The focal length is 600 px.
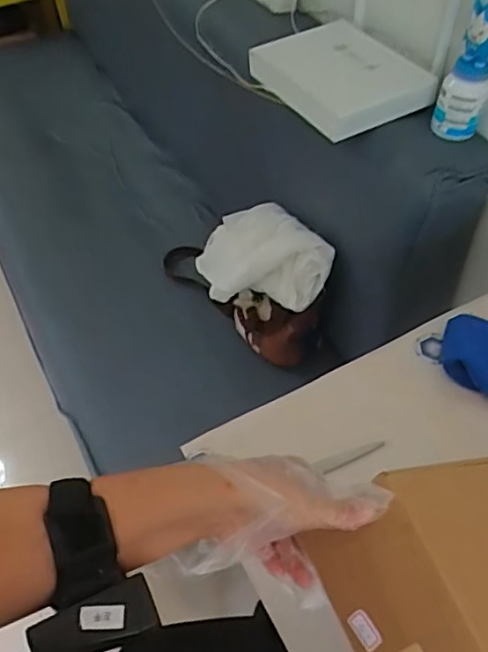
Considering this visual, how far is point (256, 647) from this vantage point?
651 millimetres

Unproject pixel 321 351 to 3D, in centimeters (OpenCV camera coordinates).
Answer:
(14.9, 4.8, 113.7)

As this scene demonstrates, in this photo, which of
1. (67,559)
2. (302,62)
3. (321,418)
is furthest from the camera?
(302,62)

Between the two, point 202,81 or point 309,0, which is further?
point 202,81

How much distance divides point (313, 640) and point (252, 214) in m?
0.76

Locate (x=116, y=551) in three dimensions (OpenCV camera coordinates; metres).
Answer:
(-0.075, 0.132, 0.347)

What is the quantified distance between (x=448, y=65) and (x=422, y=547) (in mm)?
733

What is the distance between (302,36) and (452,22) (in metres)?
0.22

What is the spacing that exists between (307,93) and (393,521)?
2.563 ft

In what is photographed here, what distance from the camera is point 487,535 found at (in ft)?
1.29

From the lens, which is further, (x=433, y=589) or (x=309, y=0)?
(x=309, y=0)

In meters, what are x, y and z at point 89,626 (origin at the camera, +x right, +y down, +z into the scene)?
(-0.086, 0.167, 0.328)

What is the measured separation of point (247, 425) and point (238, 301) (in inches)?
20.55

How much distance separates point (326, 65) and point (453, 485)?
75.6 centimetres

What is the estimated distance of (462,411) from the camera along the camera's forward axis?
0.66 m

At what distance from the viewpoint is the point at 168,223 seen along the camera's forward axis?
60.79 inches

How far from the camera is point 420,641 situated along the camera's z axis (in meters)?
0.37

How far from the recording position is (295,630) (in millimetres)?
525

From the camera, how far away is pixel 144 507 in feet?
1.20

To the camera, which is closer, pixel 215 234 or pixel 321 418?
pixel 321 418

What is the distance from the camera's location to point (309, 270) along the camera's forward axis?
983 millimetres

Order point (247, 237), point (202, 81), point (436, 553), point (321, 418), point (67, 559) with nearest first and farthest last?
point (67, 559) → point (436, 553) → point (321, 418) → point (247, 237) → point (202, 81)

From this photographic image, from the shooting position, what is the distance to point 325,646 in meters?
0.51
